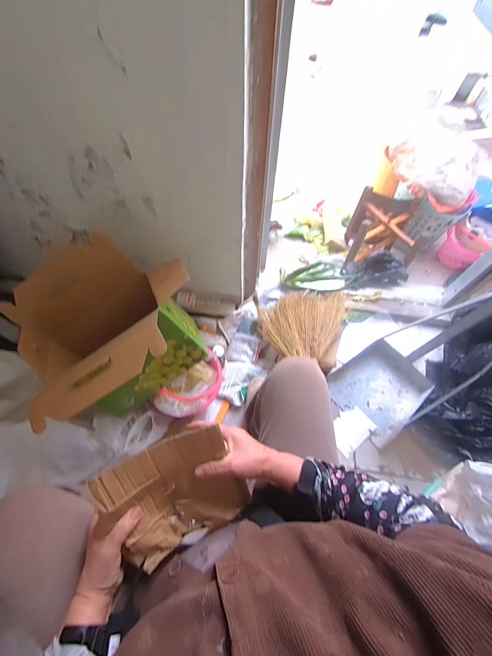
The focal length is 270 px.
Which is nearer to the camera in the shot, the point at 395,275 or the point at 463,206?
the point at 395,275

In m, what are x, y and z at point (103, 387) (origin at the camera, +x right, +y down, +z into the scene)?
(-0.290, 0.120, 0.545)

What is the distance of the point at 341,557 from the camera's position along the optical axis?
25.2 cm

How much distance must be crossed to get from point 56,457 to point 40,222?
0.721 m

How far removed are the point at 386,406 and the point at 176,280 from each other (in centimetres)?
88.0

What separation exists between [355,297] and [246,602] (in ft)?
3.842

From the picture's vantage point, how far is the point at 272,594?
0.235m

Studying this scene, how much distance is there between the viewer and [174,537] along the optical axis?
1.411 feet

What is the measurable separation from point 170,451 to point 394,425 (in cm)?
87.1

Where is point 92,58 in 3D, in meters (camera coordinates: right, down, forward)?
(-0.279, -0.491, 0.491)

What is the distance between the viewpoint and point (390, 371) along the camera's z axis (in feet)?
3.541

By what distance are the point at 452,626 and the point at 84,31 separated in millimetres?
853

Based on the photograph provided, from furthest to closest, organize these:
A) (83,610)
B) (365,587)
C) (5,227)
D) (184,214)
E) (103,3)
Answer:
1. (5,227)
2. (184,214)
3. (103,3)
4. (83,610)
5. (365,587)

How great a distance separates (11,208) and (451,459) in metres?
1.657

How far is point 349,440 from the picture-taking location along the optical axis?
960 mm

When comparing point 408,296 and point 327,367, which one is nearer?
point 327,367

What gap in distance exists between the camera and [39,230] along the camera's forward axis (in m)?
0.902

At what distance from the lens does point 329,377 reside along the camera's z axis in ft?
3.485

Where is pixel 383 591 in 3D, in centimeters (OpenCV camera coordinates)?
(10.9, 20.8, 21.3)

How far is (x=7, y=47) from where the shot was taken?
49.4cm

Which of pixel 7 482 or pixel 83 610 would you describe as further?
pixel 7 482

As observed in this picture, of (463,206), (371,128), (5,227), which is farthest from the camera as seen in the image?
(371,128)

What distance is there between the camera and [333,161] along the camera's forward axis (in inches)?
66.47
